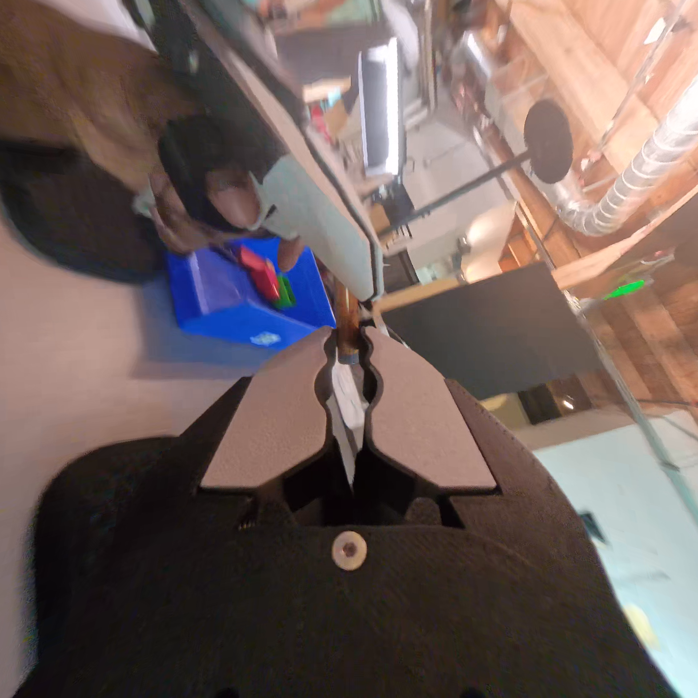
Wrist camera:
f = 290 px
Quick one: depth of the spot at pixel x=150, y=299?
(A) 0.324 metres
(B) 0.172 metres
A

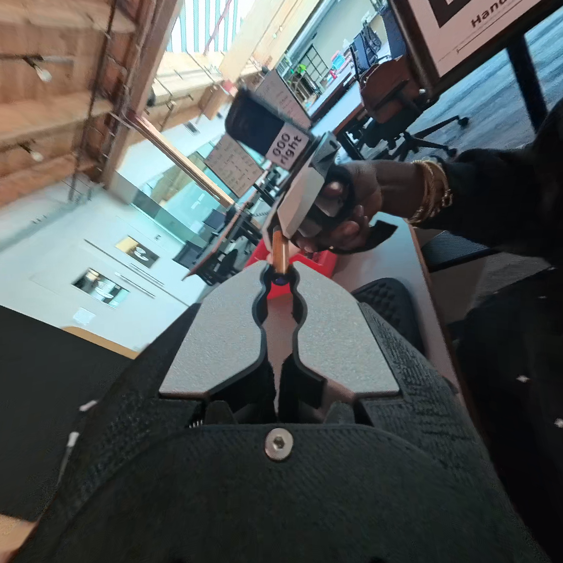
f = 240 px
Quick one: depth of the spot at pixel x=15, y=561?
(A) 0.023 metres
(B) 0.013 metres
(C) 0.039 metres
C

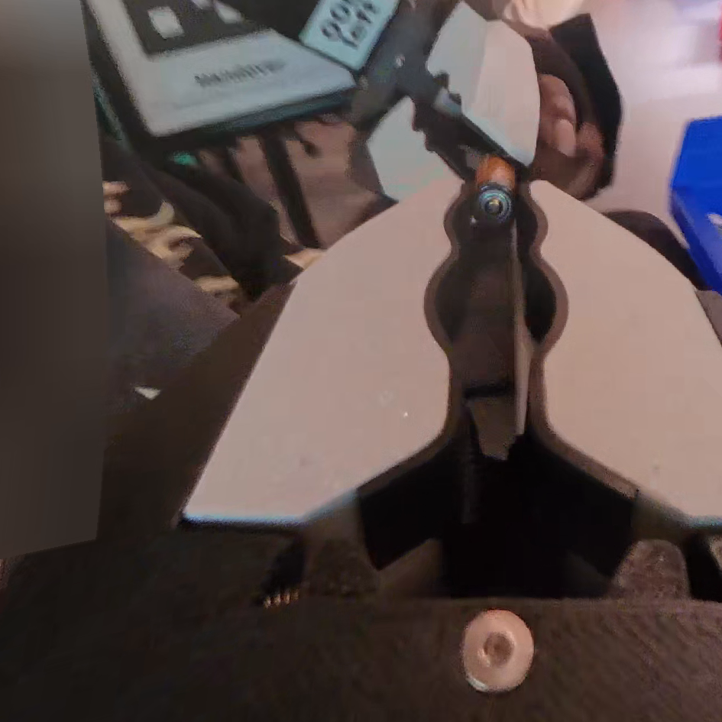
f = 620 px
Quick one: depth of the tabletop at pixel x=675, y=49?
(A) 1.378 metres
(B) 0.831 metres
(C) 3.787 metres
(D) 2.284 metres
B

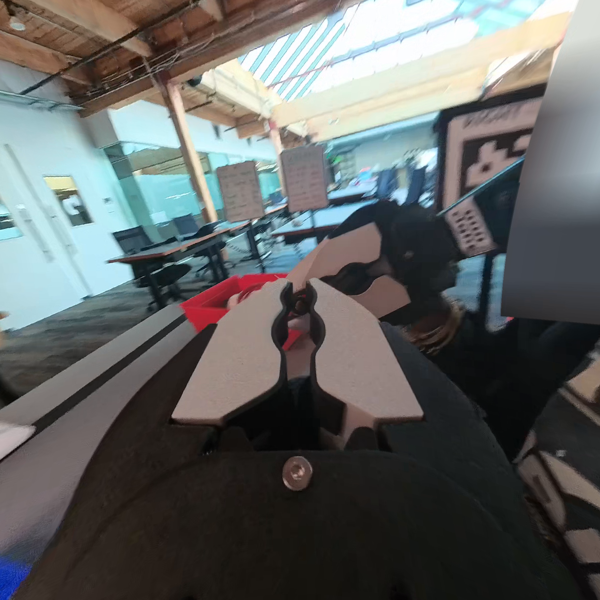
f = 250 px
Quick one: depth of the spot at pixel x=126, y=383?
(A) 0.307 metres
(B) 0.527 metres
B

